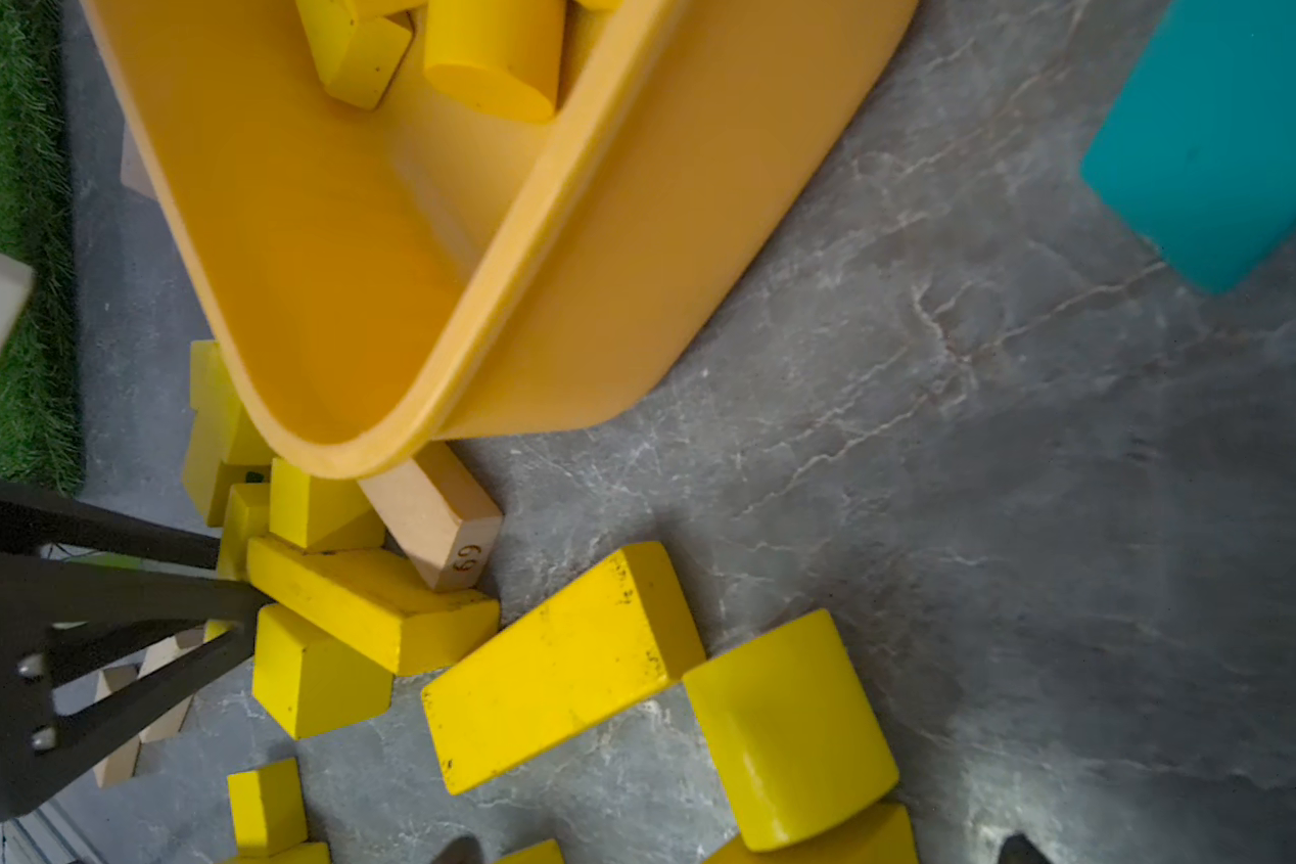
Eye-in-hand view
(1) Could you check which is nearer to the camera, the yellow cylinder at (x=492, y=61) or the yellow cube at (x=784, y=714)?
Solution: yellow cube
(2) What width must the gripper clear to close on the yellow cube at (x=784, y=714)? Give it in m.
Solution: 0.028
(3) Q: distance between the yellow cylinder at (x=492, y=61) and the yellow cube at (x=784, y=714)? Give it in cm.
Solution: 14.3
